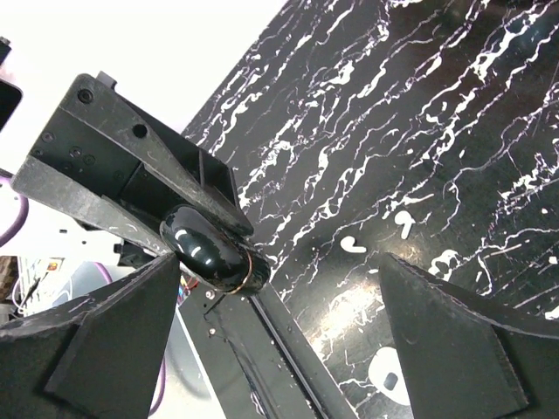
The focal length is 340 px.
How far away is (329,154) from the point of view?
49.2 centimetres

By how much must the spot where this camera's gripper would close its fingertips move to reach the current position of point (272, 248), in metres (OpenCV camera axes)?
(-0.014, 0.032, 0.353)

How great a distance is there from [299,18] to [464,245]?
0.484 m

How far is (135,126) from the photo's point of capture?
182 mm

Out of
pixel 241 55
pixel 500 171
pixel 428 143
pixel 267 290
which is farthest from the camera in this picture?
pixel 241 55

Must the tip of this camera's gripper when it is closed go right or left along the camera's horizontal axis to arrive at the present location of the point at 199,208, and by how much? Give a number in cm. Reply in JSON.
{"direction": "left", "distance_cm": 4.0}

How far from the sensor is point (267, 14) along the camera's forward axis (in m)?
0.662

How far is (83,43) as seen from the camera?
560 millimetres

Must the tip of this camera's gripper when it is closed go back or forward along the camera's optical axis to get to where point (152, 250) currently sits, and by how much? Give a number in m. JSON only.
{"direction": "forward", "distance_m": 0.026}

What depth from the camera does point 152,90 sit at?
26.27 inches

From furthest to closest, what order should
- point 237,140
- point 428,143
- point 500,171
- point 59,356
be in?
point 237,140 → point 428,143 → point 500,171 → point 59,356

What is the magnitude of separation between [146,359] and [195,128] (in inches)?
24.80

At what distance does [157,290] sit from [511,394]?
0.337 feet

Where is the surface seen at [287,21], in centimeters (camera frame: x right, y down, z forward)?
(0.9, -35.3, 62.4)

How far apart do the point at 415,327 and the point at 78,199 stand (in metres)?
0.173

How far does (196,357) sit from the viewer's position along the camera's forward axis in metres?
0.520

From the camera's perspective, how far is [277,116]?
570 mm

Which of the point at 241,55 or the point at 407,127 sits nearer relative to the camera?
the point at 407,127

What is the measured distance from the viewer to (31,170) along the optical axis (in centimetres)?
17.6

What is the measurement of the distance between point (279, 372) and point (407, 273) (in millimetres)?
377

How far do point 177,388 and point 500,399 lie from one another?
560 millimetres

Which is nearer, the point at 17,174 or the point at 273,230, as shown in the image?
the point at 17,174

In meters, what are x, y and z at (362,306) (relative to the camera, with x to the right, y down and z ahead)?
(0.095, 0.111, 0.406)

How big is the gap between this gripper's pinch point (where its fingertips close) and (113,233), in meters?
0.092

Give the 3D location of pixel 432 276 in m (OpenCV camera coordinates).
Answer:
(0.048, 0.020, 0.109)

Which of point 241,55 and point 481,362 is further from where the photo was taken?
point 241,55

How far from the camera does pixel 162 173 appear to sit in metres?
0.176
